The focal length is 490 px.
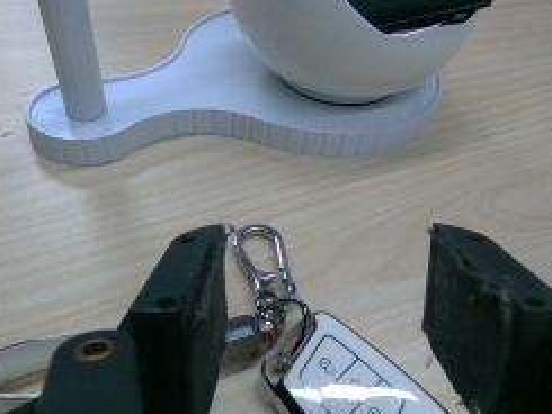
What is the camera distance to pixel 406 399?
5.90 inches

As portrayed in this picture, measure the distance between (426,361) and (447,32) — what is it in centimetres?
15.1

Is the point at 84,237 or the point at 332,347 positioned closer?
the point at 332,347

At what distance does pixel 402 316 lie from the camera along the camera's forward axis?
19.4 centimetres

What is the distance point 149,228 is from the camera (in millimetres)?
214

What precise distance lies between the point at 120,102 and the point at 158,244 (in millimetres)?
90

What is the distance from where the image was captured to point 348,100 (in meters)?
0.267

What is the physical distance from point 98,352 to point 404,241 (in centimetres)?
17.7

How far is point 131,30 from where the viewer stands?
1.124 ft

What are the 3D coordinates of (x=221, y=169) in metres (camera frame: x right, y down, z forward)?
(-0.027, -0.018, 0.247)

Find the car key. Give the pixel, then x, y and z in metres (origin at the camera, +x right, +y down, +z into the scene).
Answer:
(363, 401), at (0.027, 0.061, 0.149)

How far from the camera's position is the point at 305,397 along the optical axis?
5.91 inches

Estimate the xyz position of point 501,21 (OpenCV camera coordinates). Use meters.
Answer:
(0.196, -0.161, 0.424)

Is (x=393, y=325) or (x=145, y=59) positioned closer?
(x=393, y=325)

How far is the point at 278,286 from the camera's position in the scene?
0.196m

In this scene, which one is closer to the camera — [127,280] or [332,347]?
[332,347]

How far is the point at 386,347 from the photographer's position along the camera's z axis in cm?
18.2

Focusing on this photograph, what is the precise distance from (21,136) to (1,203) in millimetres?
49
